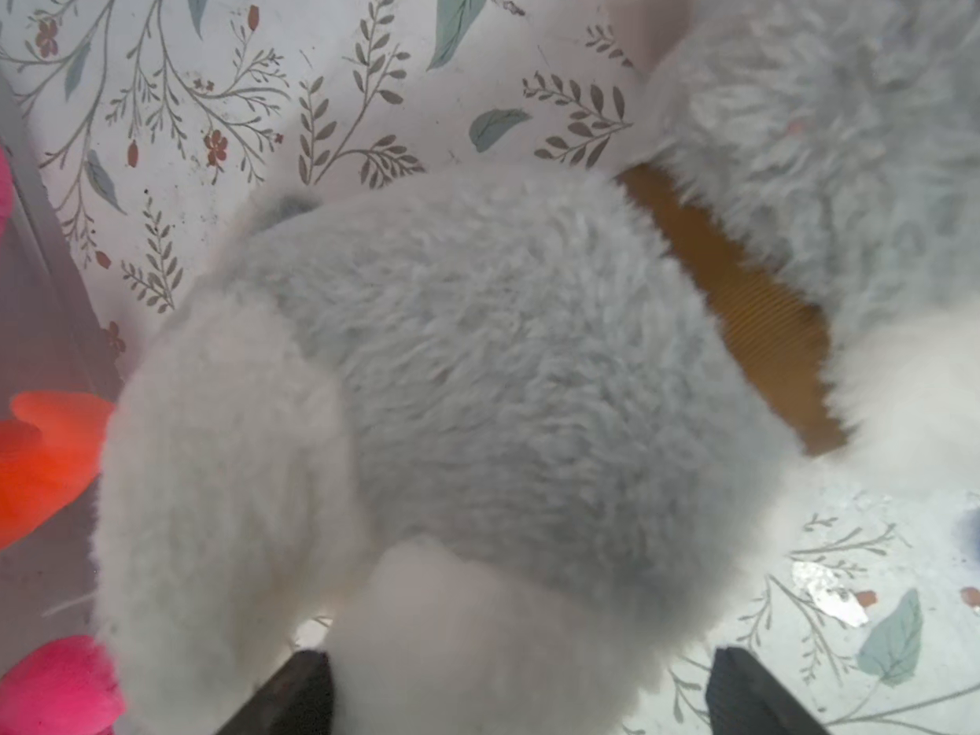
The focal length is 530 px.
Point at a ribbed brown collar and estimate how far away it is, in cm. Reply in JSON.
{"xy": [731, 296], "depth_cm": 8.6}
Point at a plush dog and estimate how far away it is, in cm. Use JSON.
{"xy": [510, 368], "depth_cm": 9.1}
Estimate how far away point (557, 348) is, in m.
0.090
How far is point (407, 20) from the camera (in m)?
0.195
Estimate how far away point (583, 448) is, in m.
0.089
